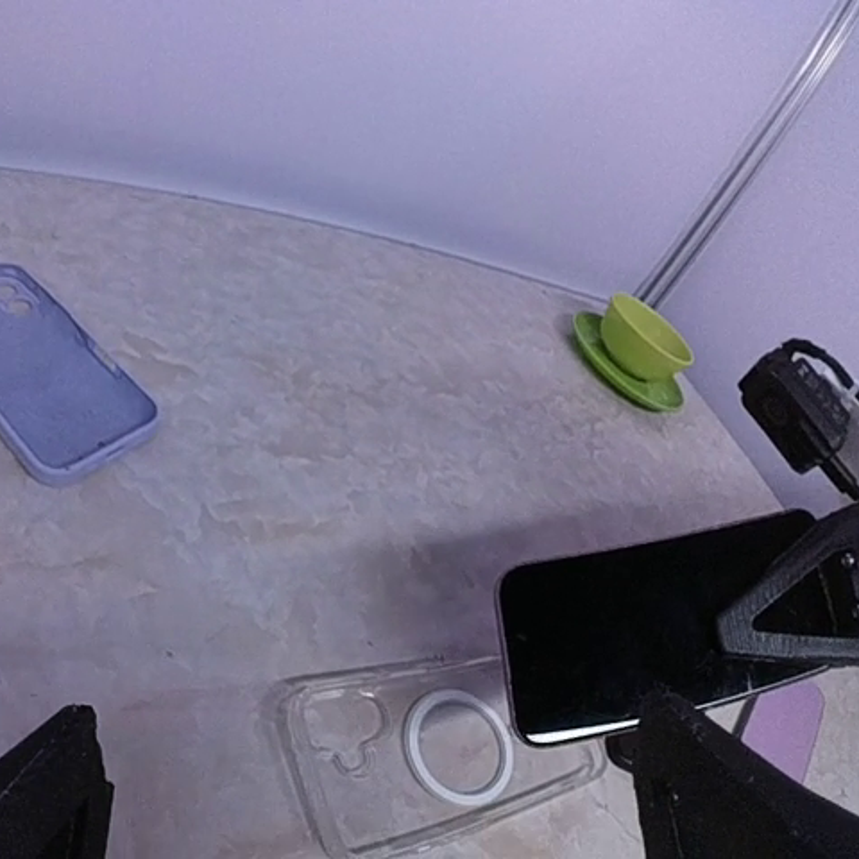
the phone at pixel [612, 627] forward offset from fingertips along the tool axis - 0.096m.
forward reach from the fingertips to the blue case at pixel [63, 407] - 0.197m.
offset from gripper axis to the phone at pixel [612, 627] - 0.091m right, then 0.071m down.
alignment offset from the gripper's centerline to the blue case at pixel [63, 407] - 0.144m left, then 0.027m down.
